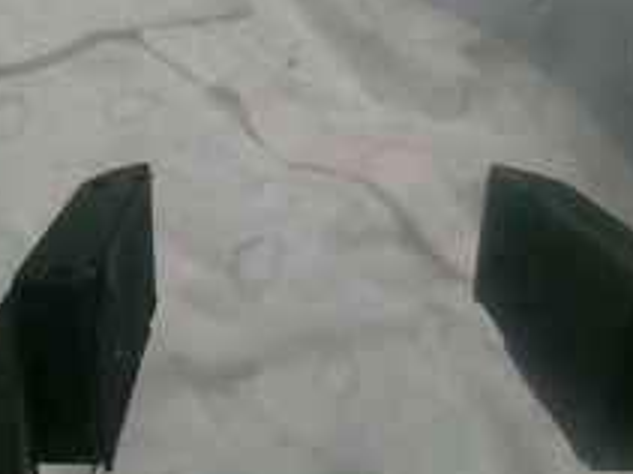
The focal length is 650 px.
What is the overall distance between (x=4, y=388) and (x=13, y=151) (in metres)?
0.127

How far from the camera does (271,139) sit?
0.208 metres

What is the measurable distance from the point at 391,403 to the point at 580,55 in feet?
0.703

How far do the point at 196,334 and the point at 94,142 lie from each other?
6.4 cm

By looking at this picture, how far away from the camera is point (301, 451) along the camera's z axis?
170mm

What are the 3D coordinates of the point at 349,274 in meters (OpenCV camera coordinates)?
(0.009, 0.011, 0.190)

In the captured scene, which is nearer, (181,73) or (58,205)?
(58,205)

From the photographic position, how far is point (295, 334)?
0.177 metres

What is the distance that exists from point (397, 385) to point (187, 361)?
64mm

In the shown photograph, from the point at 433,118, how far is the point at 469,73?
0.80 inches

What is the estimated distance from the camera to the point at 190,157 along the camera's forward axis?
0.193m

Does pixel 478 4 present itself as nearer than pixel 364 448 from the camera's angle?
No

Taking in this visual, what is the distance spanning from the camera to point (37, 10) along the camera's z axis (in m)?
0.190

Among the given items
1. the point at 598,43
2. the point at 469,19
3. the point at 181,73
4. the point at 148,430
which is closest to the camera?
the point at 148,430

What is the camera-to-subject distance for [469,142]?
0.231 meters

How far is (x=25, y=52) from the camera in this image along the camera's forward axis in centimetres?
18.3

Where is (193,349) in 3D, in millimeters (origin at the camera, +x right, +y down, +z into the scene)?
(-31, 28, 162)

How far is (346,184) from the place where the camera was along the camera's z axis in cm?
19.6

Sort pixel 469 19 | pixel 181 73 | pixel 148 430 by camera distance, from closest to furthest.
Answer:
pixel 148 430, pixel 181 73, pixel 469 19

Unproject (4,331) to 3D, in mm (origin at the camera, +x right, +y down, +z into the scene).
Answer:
(-34, 10, 68)

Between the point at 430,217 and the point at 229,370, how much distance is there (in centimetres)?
7.8

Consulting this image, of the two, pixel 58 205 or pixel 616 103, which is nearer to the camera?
pixel 58 205

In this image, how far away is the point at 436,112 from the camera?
0.240 m
